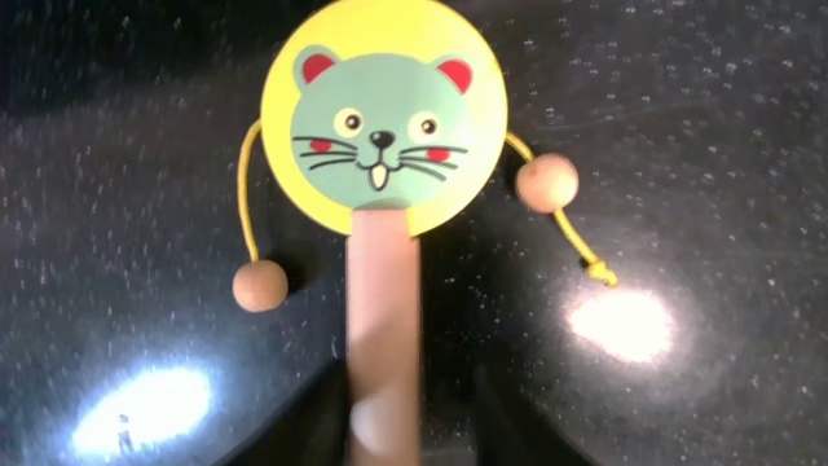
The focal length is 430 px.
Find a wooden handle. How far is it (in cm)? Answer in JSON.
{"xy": [383, 250], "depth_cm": 8.0}
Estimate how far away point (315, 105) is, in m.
0.080
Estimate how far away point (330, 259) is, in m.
0.098
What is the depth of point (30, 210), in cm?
10.5
